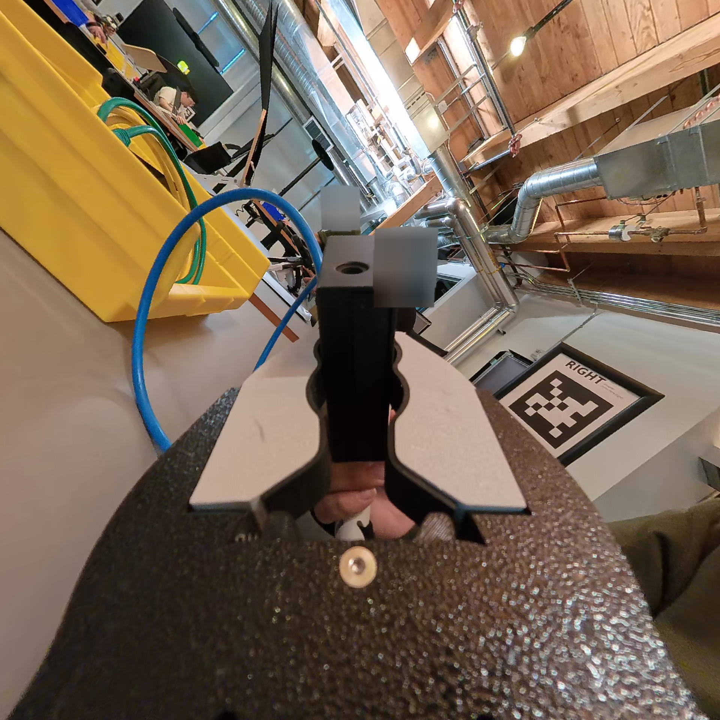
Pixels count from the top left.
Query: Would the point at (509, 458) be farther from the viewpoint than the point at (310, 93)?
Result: No
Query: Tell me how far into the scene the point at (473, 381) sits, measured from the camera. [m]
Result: 1.26 metres
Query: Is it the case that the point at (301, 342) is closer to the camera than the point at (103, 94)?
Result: Yes
